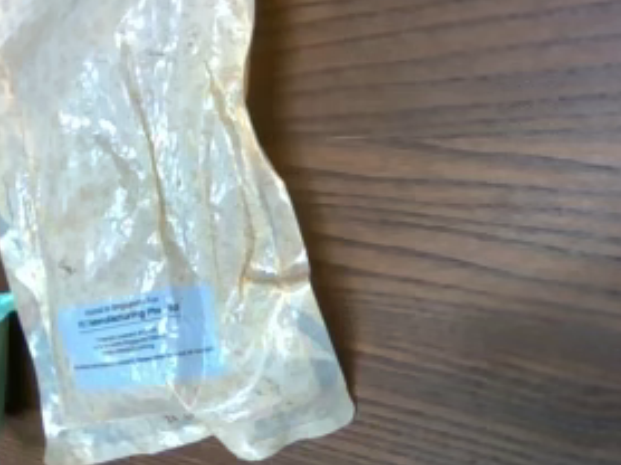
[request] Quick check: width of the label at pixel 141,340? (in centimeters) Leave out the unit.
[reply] 3.2
